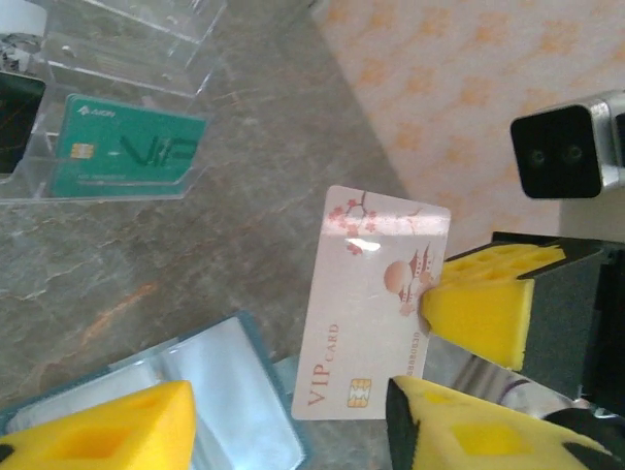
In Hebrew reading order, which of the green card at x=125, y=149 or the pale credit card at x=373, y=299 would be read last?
the green card

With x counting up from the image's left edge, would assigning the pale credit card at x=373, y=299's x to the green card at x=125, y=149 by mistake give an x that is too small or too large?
too large

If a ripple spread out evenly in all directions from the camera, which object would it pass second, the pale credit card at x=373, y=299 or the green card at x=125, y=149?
the green card

